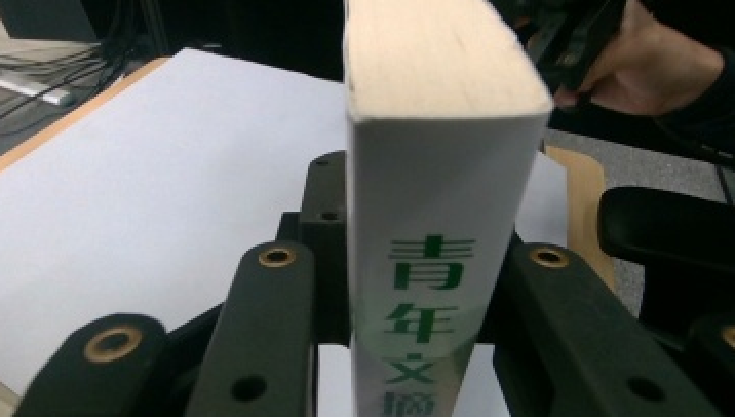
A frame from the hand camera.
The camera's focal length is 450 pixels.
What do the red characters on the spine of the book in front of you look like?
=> The characters on the spine are green, not red, and they are Chinese characters running downward.
Is the camera closer to the surface at column 662, row 241 than to the surface at column 645, row 68? (yes/no)
=> no
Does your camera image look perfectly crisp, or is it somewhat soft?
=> The image looks somewhat soft and grainy, without much fine detail.
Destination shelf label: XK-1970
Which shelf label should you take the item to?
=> Shelf label XK-1970
the spot at column 434, row 210 or the surface at column 619, row 77 nearer to camera
Tell me briefly.
=> The spot at column 434, row 210.
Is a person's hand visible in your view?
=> Yes, a hand can be seen at the upper right.
